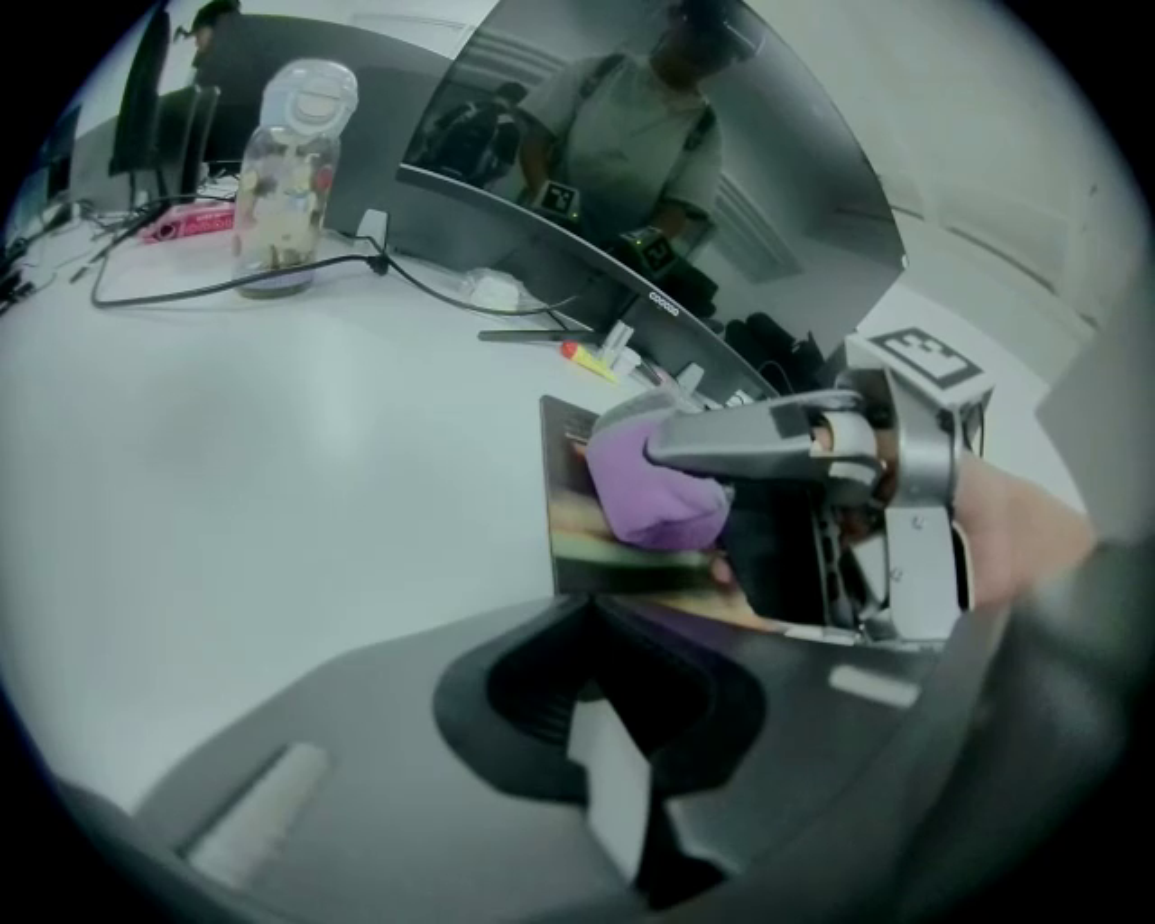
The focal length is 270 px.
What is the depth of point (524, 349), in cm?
26.7
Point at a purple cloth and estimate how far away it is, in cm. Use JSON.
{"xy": [659, 508], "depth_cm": 12.9}
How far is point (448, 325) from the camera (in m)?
0.225
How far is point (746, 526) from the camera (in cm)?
14.3
